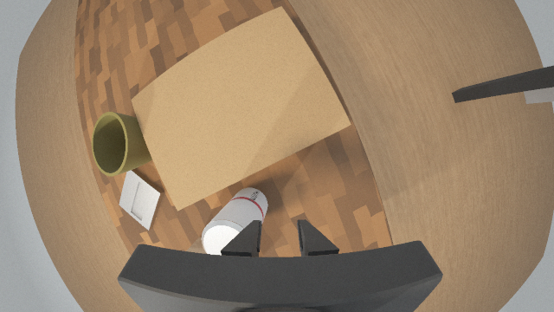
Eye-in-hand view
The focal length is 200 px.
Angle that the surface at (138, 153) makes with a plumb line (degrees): 5 deg
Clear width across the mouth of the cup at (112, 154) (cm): 8.7 centimeters
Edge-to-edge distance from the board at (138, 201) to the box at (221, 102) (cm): 4.9 centimeters
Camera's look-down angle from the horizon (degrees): 84 deg
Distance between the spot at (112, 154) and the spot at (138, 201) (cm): 10.0 centimeters
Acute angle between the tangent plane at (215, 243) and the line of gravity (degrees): 90 deg
